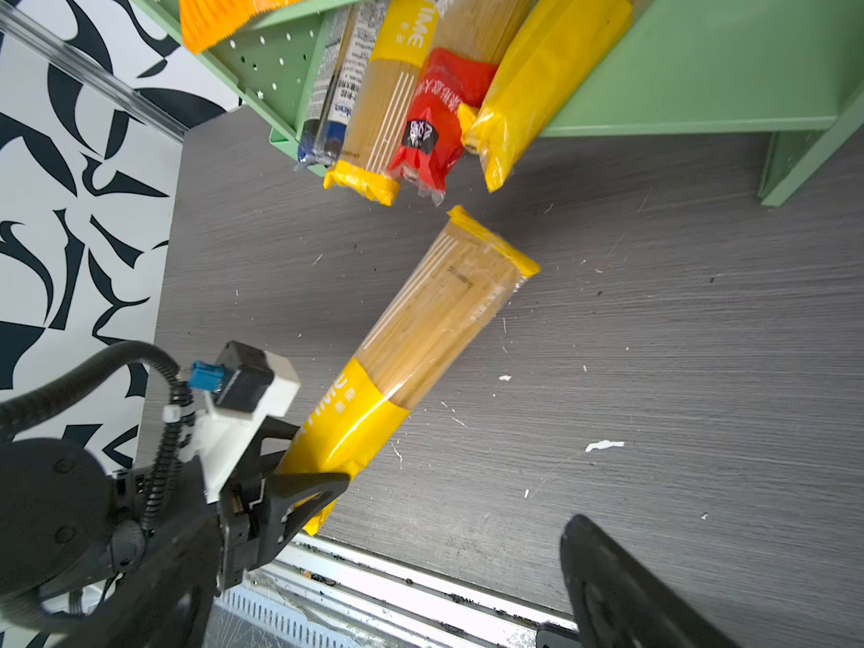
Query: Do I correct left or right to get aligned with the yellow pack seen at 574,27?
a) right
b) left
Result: a
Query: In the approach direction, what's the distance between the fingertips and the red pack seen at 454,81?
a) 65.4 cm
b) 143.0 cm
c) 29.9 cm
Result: c
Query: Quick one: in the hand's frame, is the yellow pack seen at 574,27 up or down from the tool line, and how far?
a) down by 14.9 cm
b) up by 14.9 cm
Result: b
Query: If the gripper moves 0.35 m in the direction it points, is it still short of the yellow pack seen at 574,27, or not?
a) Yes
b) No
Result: b
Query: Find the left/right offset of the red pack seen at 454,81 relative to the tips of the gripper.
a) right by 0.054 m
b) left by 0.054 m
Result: a
